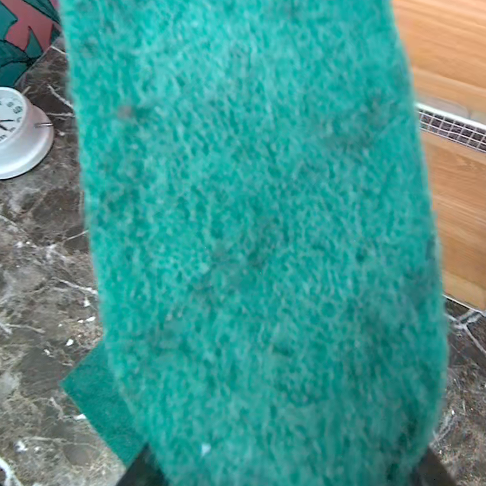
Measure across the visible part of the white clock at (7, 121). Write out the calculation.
True size ≈ 11.9 cm
Edges: (6, 178), (8, 87)
Size in the image = √((8 − 6)² + (178 − 87)²) = 91 px
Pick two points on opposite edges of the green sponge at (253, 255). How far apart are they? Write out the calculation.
True size ≈ 6.2 cm
Edges: (97, 276), (434, 231)
Size in the image = √((434 − 97)² + (276 − 231)²) = 340 px
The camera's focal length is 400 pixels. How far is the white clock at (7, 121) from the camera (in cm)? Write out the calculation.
Distance = focal length × true size / size in the image = 400 × 11.9 / 91 = 52.3 cm
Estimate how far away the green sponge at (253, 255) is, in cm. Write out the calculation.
Distance = focal length × true size / size in the image = 400 × 6.2 / 340 = 7.3 cm
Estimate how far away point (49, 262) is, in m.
0.49
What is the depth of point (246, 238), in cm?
7.4
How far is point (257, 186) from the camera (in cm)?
7.5
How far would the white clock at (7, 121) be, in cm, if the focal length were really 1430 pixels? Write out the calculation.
Distance = focal length × true size / size in the image = 1430 × 11.9 / 91 = 187.0 cm
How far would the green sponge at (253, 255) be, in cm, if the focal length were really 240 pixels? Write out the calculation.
Distance = focal length × true size / size in the image = 240 × 6.2 / 340 = 4.4 cm
